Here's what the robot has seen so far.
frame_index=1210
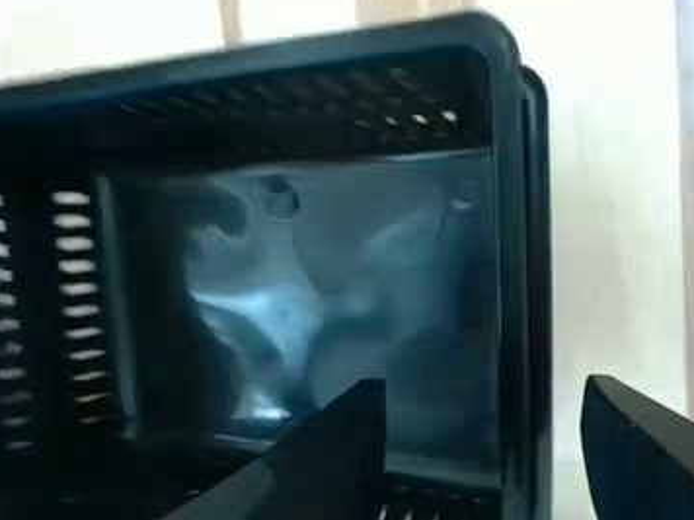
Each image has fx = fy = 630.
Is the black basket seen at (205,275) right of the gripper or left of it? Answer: Left.
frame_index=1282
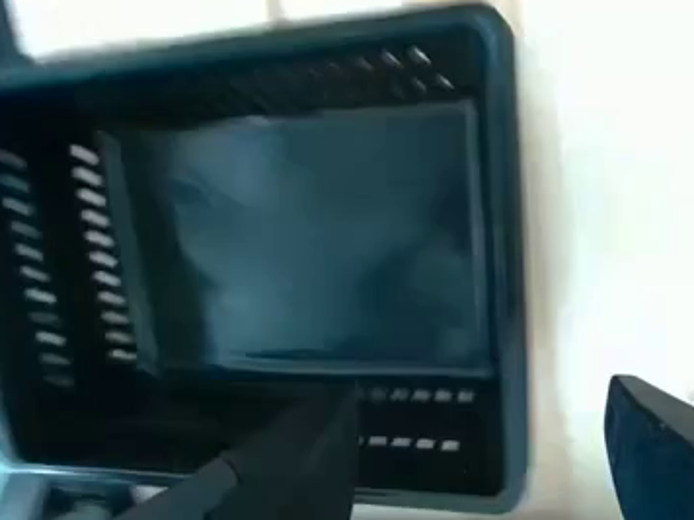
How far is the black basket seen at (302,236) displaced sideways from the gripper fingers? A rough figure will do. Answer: Left: 5 cm.
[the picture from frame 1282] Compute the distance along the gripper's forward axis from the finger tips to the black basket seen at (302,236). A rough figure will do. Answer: Approximately 11 cm.
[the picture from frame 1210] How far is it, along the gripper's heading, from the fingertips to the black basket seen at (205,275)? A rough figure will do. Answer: Approximately 10 cm.
